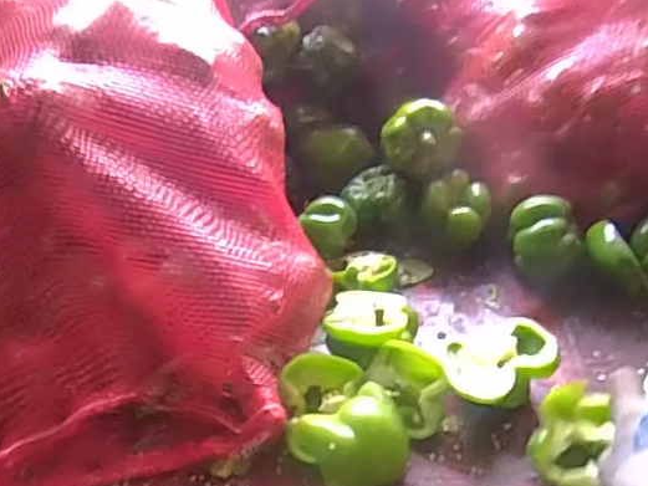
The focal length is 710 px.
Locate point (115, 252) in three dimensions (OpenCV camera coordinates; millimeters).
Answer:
(-192, 9, 629)

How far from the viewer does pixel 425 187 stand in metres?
0.80

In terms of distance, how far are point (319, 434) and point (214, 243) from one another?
0.576 ft

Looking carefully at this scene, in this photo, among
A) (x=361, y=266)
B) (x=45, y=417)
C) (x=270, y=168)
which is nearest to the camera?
(x=45, y=417)

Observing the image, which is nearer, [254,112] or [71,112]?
[71,112]

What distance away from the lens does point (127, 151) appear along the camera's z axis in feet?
1.91

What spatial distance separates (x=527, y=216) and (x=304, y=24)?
0.39 m

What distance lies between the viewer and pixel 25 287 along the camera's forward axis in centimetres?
60.6

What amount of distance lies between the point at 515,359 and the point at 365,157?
1.132ft

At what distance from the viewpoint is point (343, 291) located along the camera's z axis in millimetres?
706

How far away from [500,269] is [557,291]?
0.06m

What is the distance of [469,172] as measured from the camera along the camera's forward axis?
820 millimetres

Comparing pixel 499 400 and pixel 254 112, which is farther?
pixel 254 112

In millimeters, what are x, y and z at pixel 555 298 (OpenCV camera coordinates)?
(228, 57, 747)

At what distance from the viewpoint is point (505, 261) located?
2.574 feet

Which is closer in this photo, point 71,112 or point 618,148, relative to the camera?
point 71,112

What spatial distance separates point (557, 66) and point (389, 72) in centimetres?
27.5

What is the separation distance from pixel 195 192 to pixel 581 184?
0.41 metres

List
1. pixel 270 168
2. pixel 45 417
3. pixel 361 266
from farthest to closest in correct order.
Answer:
1. pixel 361 266
2. pixel 270 168
3. pixel 45 417

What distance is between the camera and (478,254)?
795 mm

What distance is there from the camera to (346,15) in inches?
36.74

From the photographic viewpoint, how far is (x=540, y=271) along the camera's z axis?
2.459 feet

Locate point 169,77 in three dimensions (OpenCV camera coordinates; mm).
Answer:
(-140, -148, 626)
